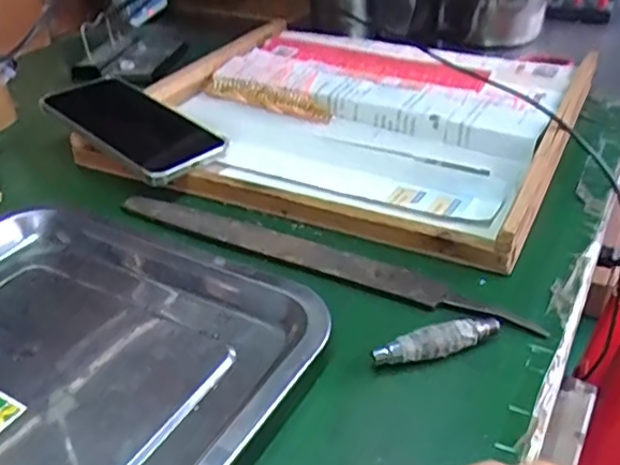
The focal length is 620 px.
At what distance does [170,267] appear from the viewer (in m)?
0.39

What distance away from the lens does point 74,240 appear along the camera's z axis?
42.8 centimetres

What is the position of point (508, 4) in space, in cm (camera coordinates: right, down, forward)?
(25.5, -29.2, 79.7)

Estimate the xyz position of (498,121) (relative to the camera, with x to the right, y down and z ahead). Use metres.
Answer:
(0.158, -0.093, 0.523)

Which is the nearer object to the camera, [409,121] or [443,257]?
[443,257]

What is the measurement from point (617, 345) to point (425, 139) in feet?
1.78

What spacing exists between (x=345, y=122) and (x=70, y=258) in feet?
0.92

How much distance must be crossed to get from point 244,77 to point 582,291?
40.5 cm

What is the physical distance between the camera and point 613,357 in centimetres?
91.1

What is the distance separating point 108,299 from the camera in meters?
0.38

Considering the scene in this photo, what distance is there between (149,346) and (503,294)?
20.9 centimetres

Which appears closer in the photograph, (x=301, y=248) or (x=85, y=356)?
(x=85, y=356)

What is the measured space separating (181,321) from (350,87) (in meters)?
0.32

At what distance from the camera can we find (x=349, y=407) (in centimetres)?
30.4

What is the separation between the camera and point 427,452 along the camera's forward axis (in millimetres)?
287

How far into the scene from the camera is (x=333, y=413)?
0.987 ft

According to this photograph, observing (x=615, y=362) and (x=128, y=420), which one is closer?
(x=128, y=420)

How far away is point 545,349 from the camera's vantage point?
1.091 feet

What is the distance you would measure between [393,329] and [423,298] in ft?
0.09

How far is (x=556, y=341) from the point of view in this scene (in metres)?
0.34

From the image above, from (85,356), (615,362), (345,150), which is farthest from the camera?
(615,362)

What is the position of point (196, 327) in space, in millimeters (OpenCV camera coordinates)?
(-65, 55, 358)

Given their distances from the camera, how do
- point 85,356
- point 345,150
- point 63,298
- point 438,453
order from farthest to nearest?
point 345,150
point 63,298
point 85,356
point 438,453
